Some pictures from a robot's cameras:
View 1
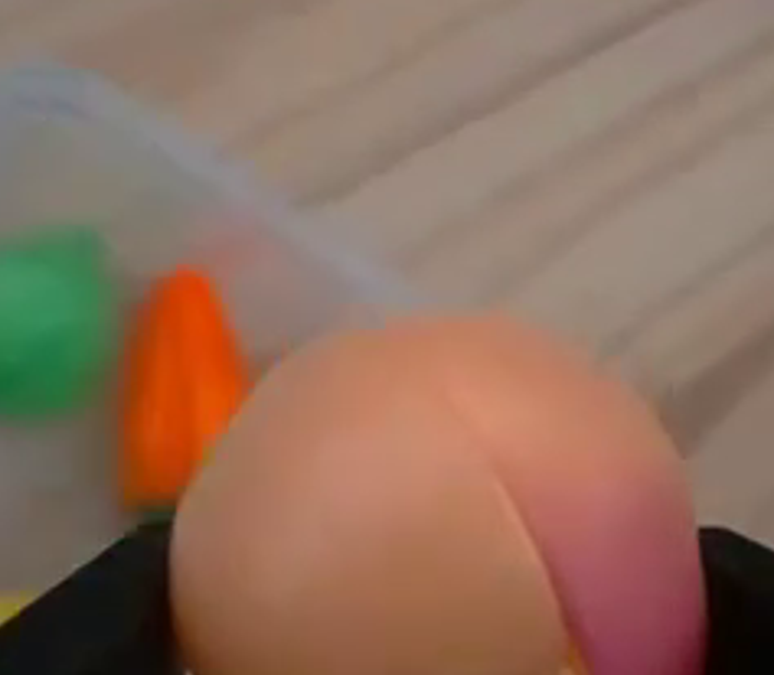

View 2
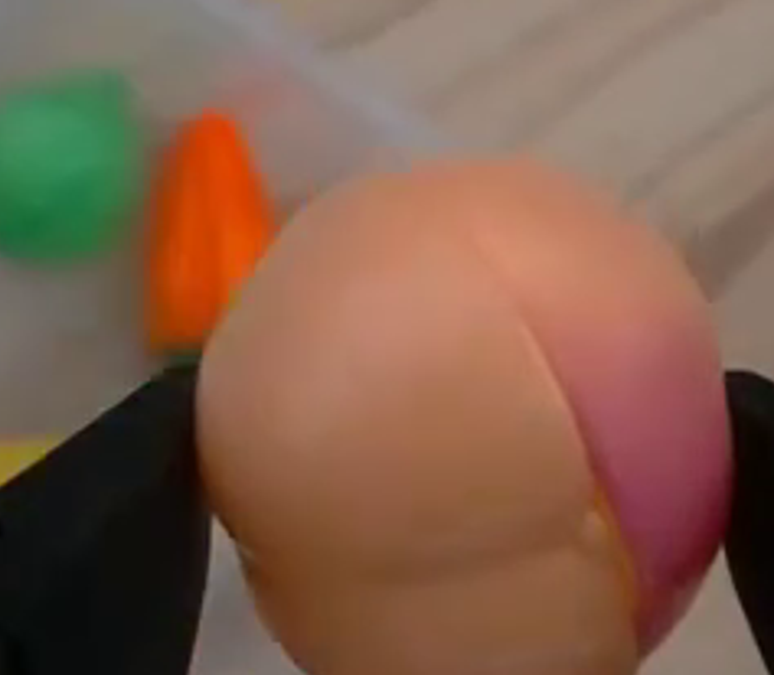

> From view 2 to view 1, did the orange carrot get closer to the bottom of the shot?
yes
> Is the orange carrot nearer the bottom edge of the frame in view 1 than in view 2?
yes
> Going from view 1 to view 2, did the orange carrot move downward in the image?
no
